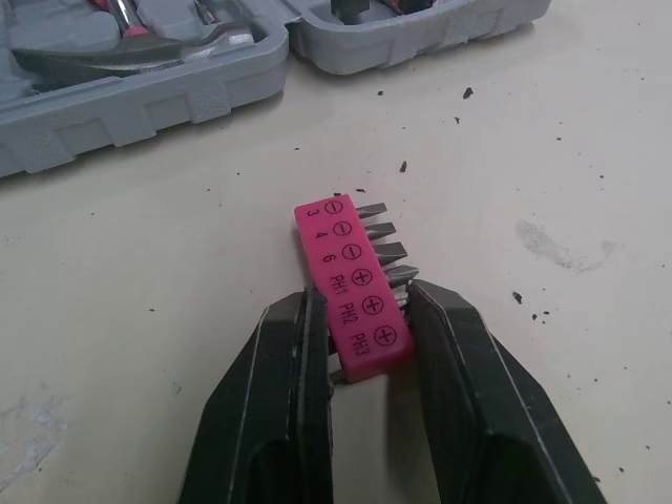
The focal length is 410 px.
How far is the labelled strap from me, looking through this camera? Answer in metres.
I can't answer that: there isn't a labelled strap in the photo.
Do you have the pink bit holder in sight? Answer yes or no.
Yes
